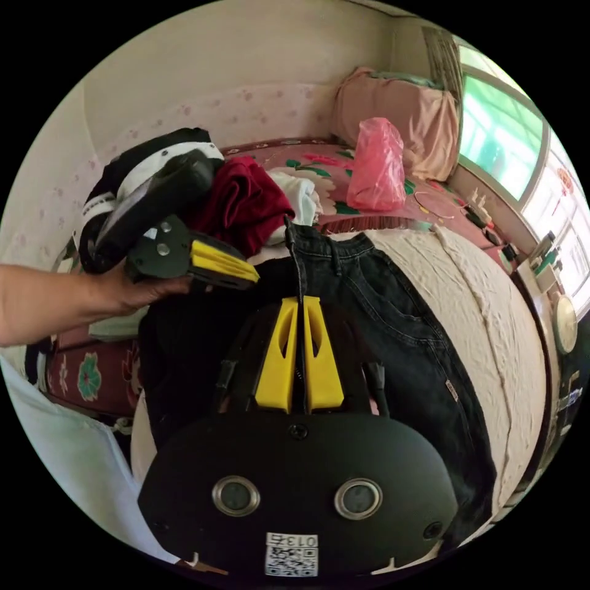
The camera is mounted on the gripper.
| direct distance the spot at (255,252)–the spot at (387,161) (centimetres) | 58.0 |
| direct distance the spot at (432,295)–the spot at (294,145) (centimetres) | 158.5 |
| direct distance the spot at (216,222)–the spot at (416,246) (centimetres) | 49.9 |
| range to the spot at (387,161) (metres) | 0.448 |
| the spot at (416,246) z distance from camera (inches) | 15.3 |
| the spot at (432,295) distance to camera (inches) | 12.5 |
